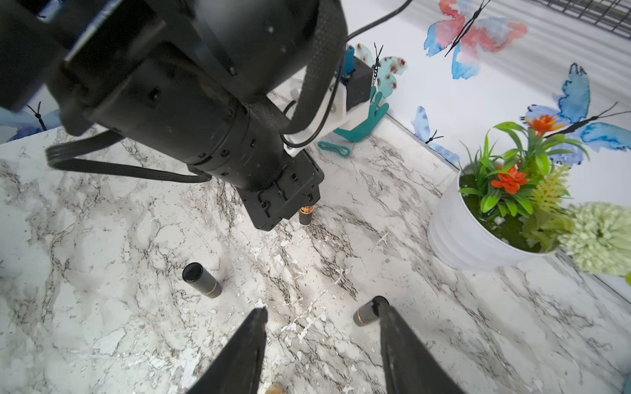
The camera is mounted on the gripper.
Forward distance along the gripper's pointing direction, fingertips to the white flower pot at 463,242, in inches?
6.4
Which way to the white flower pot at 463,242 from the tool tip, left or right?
right
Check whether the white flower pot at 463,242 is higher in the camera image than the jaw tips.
yes
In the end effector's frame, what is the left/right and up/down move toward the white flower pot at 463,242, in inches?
right by 7.2 / down by 3.4
